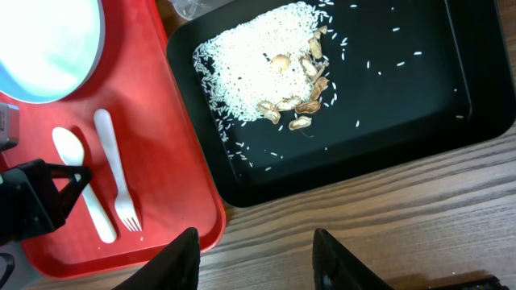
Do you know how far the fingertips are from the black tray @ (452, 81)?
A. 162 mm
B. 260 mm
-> B. 260 mm
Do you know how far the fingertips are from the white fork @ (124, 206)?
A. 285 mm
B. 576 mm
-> A. 285 mm
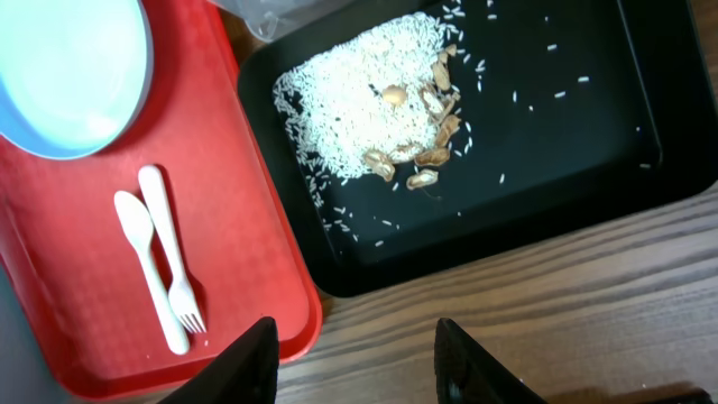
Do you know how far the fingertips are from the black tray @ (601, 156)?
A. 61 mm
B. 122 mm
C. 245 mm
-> C. 245 mm
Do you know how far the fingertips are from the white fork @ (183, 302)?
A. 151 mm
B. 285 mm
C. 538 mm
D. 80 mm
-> B. 285 mm
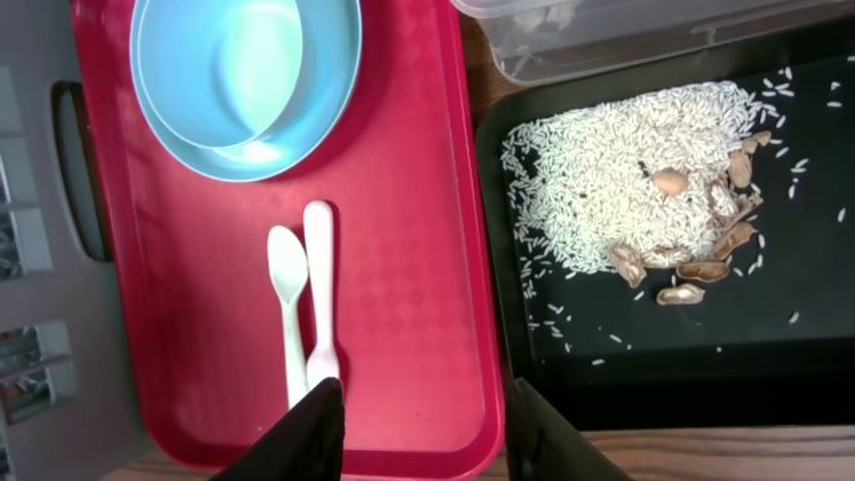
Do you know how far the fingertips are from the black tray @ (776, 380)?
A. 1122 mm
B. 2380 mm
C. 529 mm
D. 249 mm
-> D. 249 mm
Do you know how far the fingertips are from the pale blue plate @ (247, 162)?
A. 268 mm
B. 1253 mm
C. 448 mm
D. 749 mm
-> A. 268 mm
